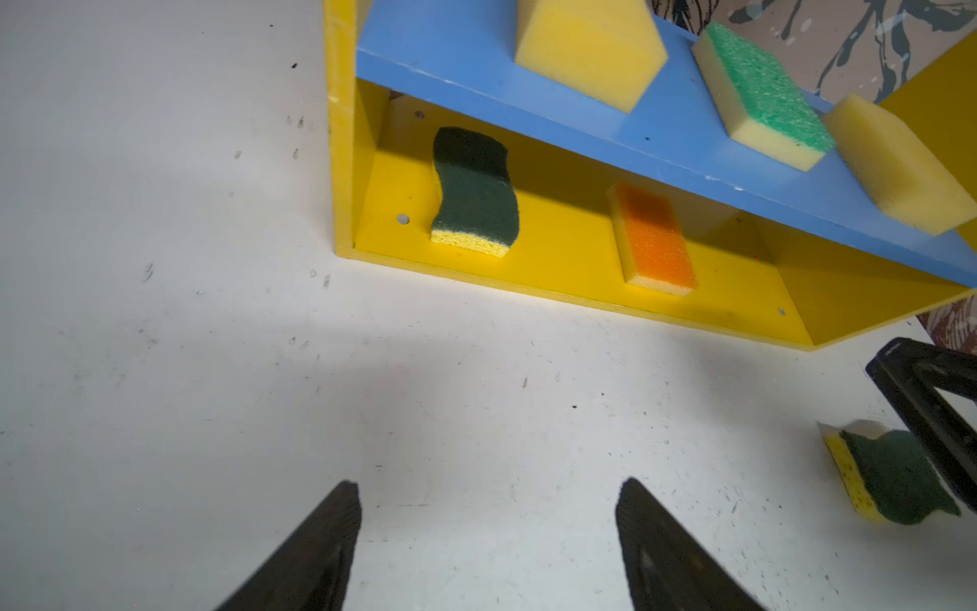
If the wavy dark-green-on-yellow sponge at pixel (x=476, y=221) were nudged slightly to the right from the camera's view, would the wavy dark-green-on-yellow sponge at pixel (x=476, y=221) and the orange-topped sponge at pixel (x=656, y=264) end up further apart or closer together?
closer together
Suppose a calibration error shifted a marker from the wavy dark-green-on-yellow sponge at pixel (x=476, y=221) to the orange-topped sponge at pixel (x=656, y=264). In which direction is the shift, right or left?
right
